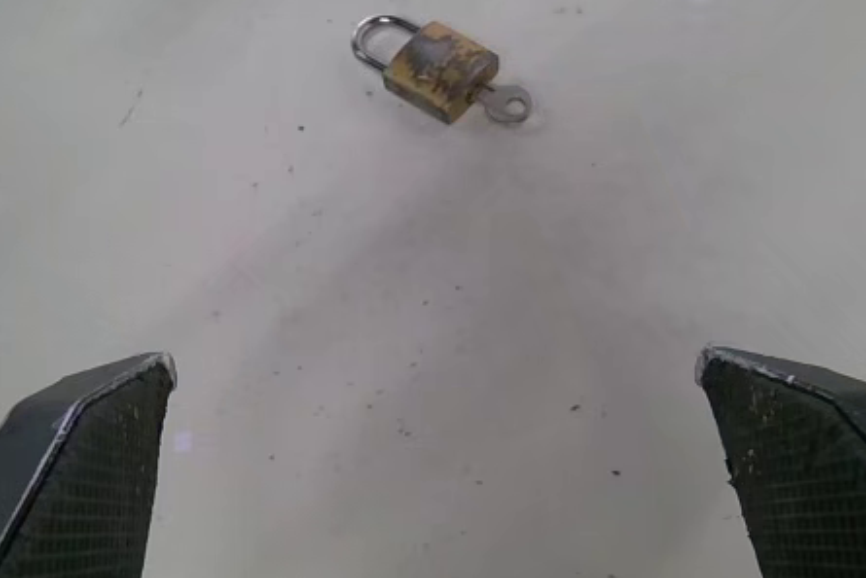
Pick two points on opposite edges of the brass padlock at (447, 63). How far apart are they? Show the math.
True size ≈ 2.3 cm
Endpoints: (421, 107), (464, 35)
Size in the image = sqrt((464 - 421)^2 + (107 - 35)^2) = 84 px
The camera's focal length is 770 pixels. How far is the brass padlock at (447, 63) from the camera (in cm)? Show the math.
Distance from the camera = focal length * true size / size in the image = 770 * 2.3 / 84 = 21.1 cm
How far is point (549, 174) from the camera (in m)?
0.195
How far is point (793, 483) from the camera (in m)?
0.081
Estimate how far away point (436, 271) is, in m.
0.188
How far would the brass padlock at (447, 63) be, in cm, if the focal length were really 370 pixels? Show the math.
Distance from the camera = focal length * true size / size in the image = 370 * 2.3 / 84 = 10.1 cm
